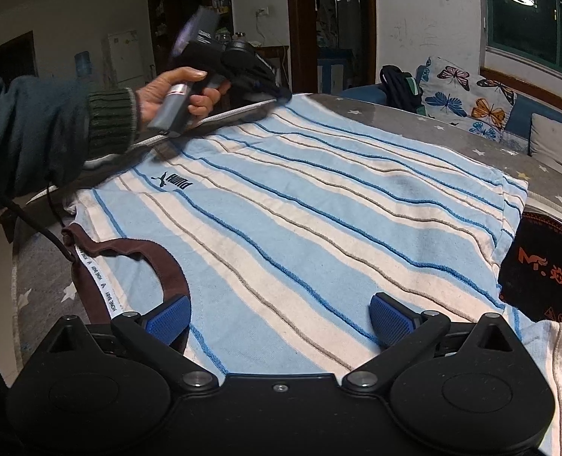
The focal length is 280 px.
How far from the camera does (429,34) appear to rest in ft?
4.535

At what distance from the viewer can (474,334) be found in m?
0.066

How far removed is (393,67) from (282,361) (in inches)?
61.41

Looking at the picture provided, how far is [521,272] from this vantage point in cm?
16.5

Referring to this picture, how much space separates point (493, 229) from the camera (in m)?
0.183

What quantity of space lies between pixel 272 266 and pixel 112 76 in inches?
176.56

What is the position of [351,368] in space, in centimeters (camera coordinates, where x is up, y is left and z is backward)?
(-6.7, -3.3, -11.9)

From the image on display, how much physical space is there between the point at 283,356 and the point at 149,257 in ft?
0.387

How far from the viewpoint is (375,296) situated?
0.429 feet

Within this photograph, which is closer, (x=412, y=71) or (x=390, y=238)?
(x=390, y=238)

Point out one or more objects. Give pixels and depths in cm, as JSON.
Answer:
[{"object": "worktop", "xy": [449, 129], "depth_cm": 43.3}, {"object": "shirt", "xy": [318, 223], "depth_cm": 21.2}]

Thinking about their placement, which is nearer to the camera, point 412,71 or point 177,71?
point 177,71

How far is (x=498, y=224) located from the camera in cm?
18.9

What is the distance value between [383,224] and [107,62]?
458.8 centimetres

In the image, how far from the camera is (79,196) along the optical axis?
0.904ft

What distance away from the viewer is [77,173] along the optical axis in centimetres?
26.4

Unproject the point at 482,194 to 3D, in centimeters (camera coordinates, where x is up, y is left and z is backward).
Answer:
(3.5, -20.7, -23.3)

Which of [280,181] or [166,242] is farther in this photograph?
[280,181]
